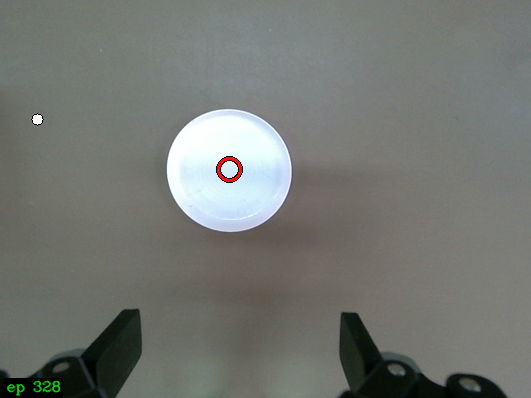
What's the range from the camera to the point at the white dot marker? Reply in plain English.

About 50.0 cm from the camera.

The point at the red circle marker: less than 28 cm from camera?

no

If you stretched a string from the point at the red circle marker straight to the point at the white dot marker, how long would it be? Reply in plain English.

approx 29.4 cm

